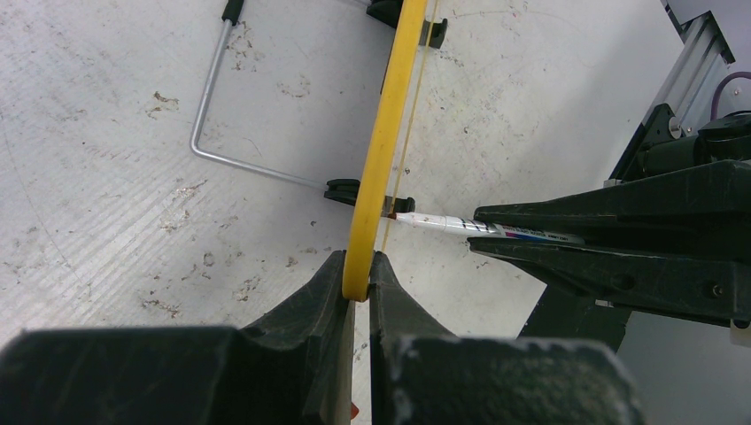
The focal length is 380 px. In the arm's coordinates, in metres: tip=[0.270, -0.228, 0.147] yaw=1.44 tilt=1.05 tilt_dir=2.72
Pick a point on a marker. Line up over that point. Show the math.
Marker: pixel (449, 225)
Going straight down, the gripper lands at: (280, 256)
Offset right in the picture ≈ 0.072 m
Offset up in the picture ≈ 0.019 m
Picture right, in the arm's axes = (cos(yaw), sin(yaw)) = (cos(1.44), sin(1.44)) = (0.130, 0.991)
Picture up, in the arm's axes = (-sin(yaw), cos(yaw)) = (-0.991, 0.130)
Move = offset right × picture right + offset up × picture up = 0.072 × (0.130, 0.991) + 0.019 × (-0.991, 0.130) = (-0.009, 0.074) m
Target = tip + move = (0.270, -0.228) + (-0.009, 0.074) = (0.261, -0.154) m
Distance to move = √((-0.009)² + 0.074²) = 0.075 m
Lined up before the move (within 0.02 m)? 0.075 ≥ 0.02, so no
